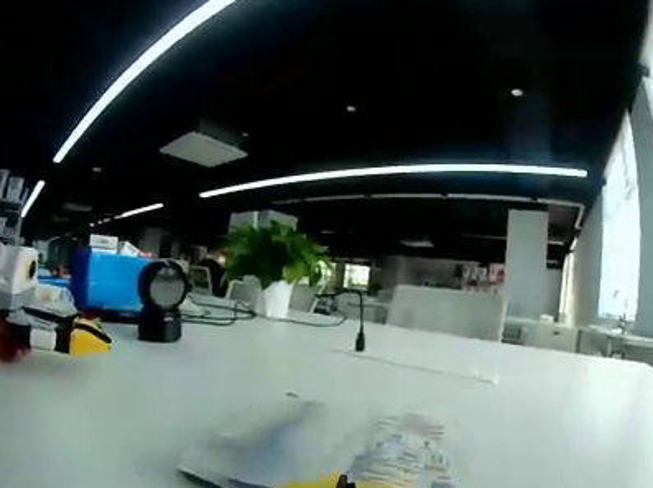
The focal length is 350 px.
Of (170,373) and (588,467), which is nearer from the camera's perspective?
(588,467)

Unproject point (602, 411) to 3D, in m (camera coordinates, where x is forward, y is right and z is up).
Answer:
(0.270, 0.317, -0.178)

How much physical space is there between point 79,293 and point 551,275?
19.062 ft

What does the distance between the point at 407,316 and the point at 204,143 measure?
12.182 feet

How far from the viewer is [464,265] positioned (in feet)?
16.377

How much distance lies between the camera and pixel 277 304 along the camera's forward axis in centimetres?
111.0

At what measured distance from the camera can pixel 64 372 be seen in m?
0.294

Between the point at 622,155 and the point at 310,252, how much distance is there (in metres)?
3.145

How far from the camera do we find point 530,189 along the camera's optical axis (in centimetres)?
411.9

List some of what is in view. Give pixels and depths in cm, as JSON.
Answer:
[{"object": "sheet goods", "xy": [318, 451], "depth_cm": 19.2}, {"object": "white bench", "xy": [606, 480], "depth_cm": 13.6}]

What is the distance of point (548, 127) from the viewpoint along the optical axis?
9.253 ft

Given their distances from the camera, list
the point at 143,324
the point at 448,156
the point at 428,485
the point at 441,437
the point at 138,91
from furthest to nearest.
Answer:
the point at 448,156, the point at 138,91, the point at 143,324, the point at 441,437, the point at 428,485

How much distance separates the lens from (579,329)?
210.3 cm

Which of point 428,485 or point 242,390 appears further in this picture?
point 242,390

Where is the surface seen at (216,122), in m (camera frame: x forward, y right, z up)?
(3.837, -1.310, 1.482)

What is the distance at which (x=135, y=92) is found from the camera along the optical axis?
10.517 ft

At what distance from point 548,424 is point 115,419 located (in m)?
0.391

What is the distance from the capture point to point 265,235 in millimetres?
1082
